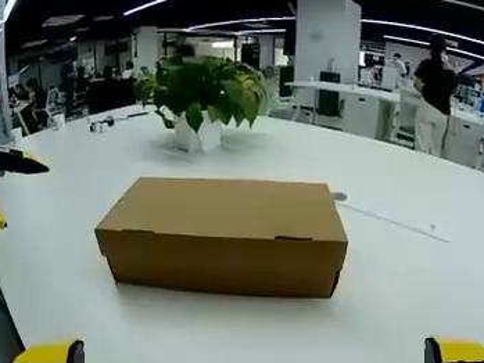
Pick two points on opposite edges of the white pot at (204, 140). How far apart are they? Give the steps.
Physical span ≈ 13.9 cm
Edge pixels: (175, 134), (221, 134)
Apparent span = 221 − 175 = 46 px
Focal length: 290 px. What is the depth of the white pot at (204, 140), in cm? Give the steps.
Distance = focal length × physical span / apparent span = 290 × 13.9 / 46 = 87.6 cm
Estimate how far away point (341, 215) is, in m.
0.53
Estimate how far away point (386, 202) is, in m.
0.58
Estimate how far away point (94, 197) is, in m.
0.59
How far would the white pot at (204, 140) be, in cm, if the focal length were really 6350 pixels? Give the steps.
Distance = focal length × physical span / apparent span = 6350 × 13.9 / 46 = 1918.8 cm
